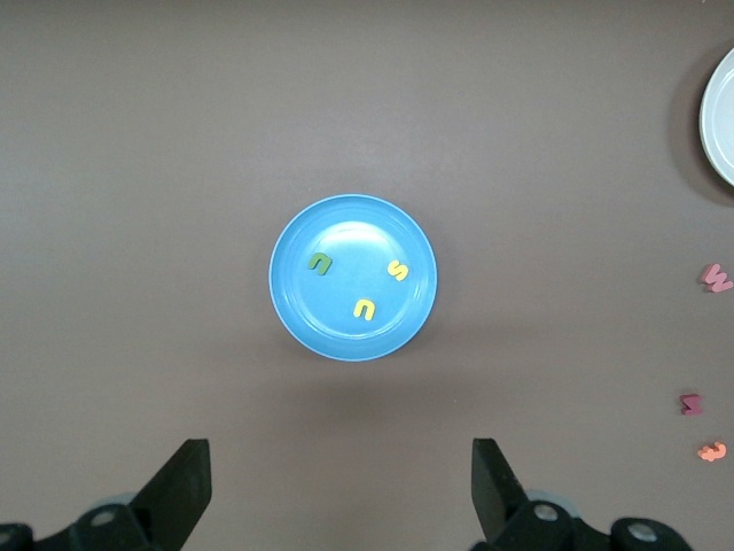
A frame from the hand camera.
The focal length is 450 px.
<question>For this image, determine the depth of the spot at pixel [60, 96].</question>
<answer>about 0.534 m</answer>
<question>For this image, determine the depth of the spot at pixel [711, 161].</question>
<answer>about 0.512 m</answer>
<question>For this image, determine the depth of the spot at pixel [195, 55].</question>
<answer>about 0.526 m</answer>
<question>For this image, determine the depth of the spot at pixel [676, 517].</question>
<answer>about 0.573 m</answer>
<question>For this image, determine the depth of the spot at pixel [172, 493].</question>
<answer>about 0.122 m</answer>
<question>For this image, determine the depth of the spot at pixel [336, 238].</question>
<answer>about 0.541 m</answer>
